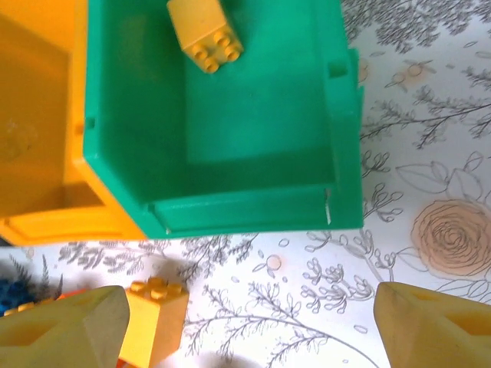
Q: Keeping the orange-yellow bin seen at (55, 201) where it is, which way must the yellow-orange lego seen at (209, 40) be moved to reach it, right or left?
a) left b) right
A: a
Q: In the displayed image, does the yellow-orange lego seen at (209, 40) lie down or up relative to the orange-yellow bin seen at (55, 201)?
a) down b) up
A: b
